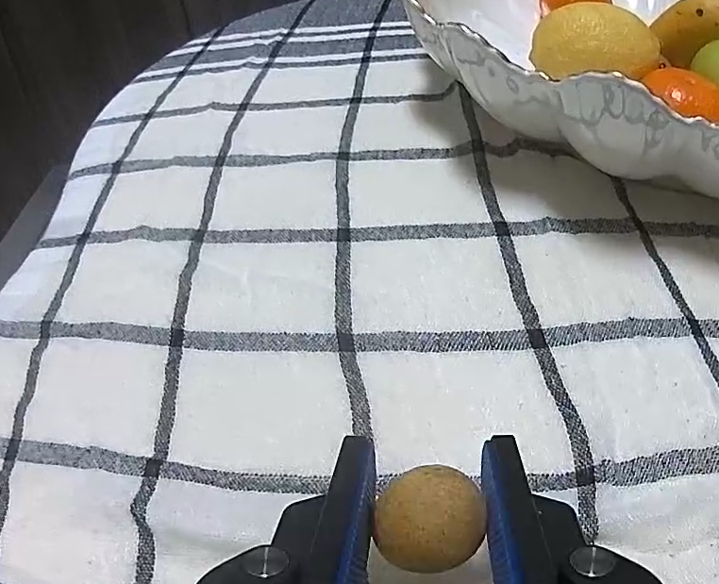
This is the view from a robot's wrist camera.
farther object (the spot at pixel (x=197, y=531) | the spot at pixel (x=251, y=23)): spot at pixel (x=251, y=23)
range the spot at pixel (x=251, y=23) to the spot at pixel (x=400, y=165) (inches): 9.1
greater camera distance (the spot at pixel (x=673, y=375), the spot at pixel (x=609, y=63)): spot at pixel (x=609, y=63)
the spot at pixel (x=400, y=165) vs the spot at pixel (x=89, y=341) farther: spot at pixel (x=400, y=165)
